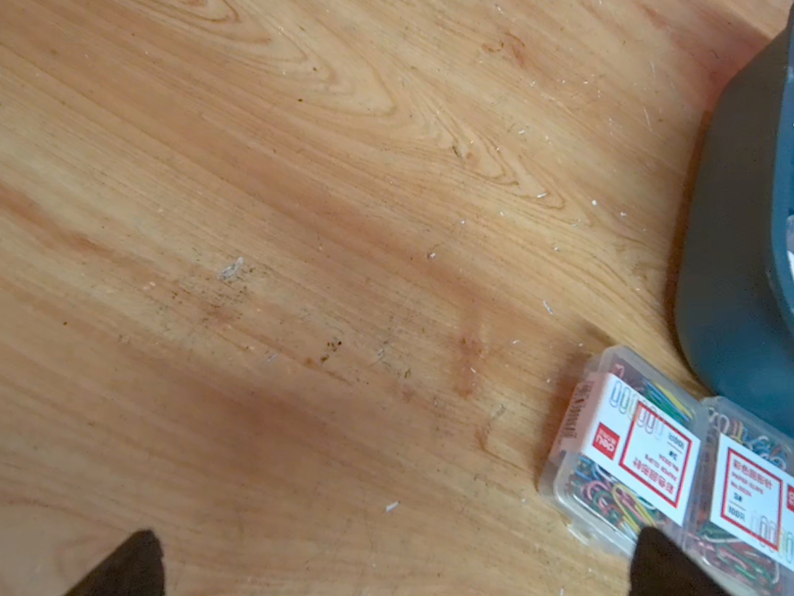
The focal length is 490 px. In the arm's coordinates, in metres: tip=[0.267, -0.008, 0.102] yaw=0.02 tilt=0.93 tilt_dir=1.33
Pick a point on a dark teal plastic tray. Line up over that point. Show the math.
Dark teal plastic tray: at (748, 250)
Spot straight below the gripper: (317, 535)
Gap right in the picture ≈ 0.159 m
Gap up in the picture ≈ 0.097 m
Picture right, in the arm's axes = (cos(yaw), sin(yaw)) = (cos(0.02), sin(0.02)) = (1.000, 0.020)
Picture up, in the arm's axes = (-sin(yaw), cos(yaw)) = (-0.020, 1.000)
Move = gap right * picture right + gap up * picture up = 0.159 * (1.000, 0.020) + 0.097 * (-0.020, 1.000) = (0.157, 0.100) m
Target = tip + move = (0.267, -0.008) + (0.157, 0.100) = (0.424, 0.092) m
Length of the move = sqrt(0.157^2 + 0.100^2) = 0.186 m
Lined up already (within 0.02 m)? 0.186 >= 0.02, so no
